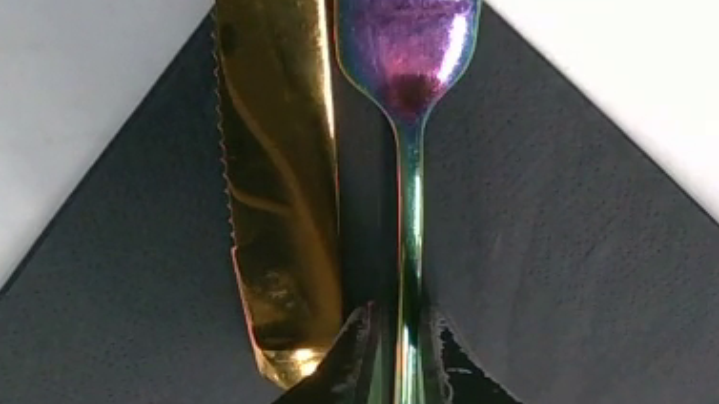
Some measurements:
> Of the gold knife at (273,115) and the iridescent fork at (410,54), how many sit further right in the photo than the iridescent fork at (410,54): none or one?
none
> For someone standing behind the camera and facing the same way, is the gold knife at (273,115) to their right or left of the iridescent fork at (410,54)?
left
